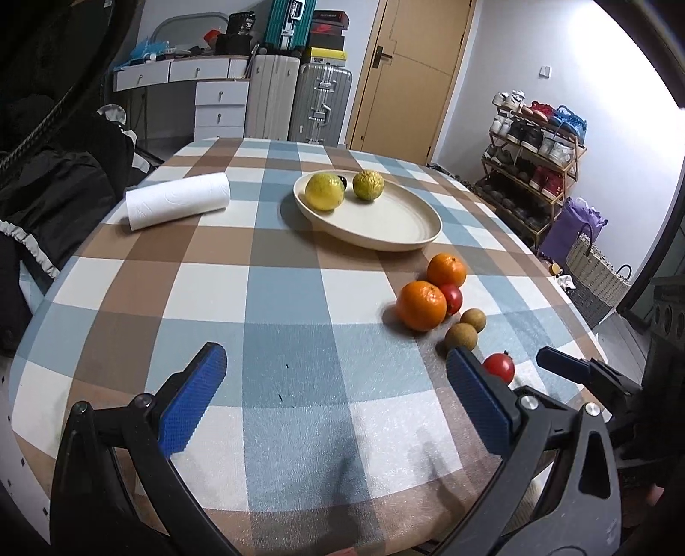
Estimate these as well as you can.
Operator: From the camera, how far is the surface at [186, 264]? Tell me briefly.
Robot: Maybe 217 millimetres.
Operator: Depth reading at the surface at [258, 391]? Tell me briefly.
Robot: Approximately 149 millimetres.
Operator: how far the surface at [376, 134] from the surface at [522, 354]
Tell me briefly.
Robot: 2482 millimetres or so.
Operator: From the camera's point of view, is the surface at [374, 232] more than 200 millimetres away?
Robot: Yep.
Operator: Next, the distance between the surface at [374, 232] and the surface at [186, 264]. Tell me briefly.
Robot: The distance is about 216 millimetres.
